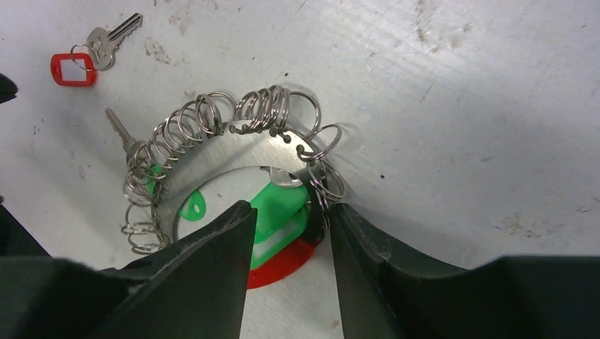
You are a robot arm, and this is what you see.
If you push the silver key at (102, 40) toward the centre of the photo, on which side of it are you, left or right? left
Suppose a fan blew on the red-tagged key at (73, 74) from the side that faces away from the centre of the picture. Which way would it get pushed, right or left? right
